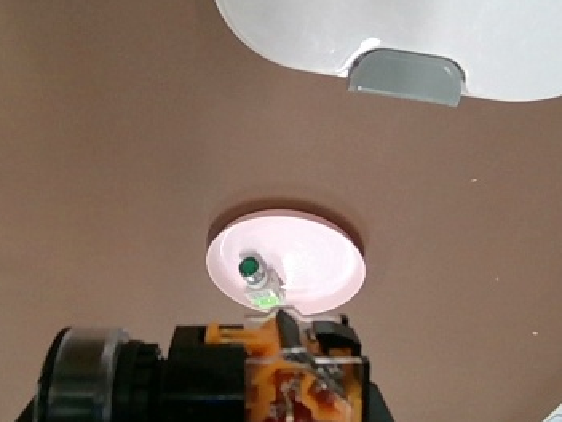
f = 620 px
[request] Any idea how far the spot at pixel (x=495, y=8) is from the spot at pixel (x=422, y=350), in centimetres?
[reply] approx 61.0 cm
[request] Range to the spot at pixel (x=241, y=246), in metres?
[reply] That's 0.709 m.
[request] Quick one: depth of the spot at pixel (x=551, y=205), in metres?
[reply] 0.636 m, roughly.
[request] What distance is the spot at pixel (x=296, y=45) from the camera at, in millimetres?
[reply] Roughly 351 mm.
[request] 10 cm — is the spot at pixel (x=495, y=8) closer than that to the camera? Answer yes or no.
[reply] No
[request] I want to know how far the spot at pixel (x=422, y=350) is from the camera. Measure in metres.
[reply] 0.855 m or so.
